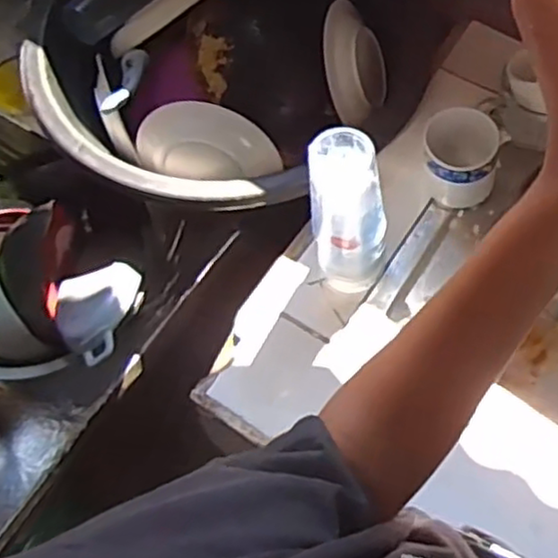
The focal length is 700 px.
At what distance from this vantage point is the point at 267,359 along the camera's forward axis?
799 millimetres

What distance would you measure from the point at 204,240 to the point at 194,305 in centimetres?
9.5

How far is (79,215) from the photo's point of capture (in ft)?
3.299

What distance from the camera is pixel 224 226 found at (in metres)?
1.043

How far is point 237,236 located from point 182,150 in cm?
18.3

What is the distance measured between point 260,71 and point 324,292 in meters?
0.301

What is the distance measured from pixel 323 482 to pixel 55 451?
71.0 cm

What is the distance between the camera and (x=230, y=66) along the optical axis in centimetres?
90.2

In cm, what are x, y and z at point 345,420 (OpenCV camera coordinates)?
(3.5, 7.1, 36.0)

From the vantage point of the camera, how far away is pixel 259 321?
81.3cm

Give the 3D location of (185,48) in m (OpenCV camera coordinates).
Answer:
(-0.120, -0.302, 0.922)

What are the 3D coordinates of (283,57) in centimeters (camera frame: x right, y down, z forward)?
(0.6, -28.4, 88.9)

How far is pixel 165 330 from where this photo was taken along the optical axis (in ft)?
3.367

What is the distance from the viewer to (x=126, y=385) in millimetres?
987

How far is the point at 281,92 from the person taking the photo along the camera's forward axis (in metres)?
0.902

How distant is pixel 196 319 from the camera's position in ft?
3.447
